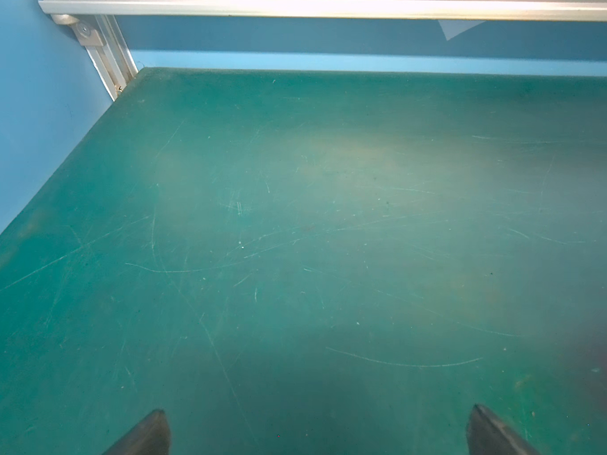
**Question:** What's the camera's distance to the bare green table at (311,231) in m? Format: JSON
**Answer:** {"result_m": 0.214}

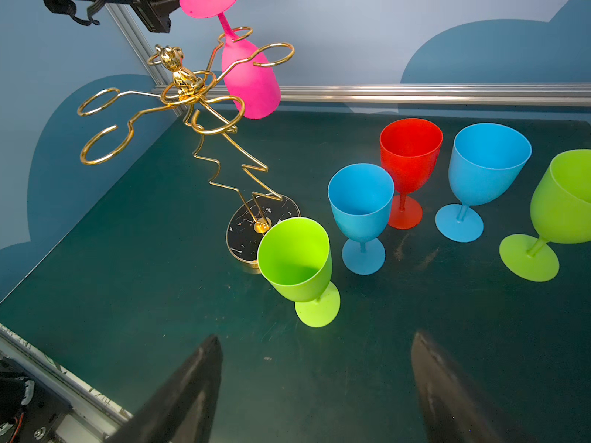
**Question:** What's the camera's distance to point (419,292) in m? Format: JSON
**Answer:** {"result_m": 0.387}

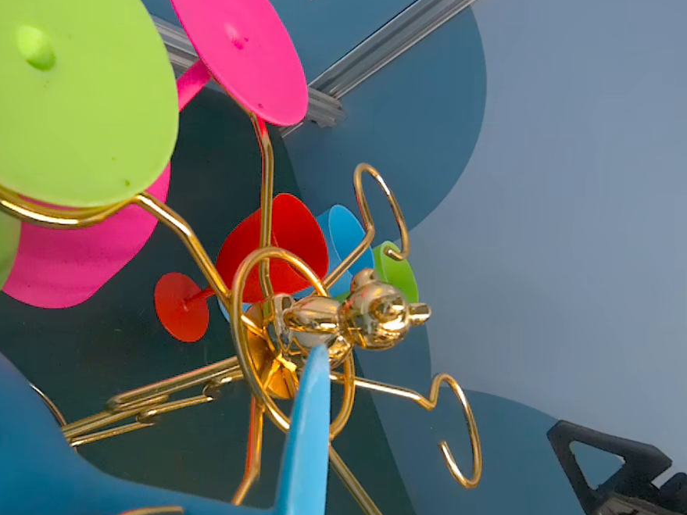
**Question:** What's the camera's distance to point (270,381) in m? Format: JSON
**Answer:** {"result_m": 0.175}

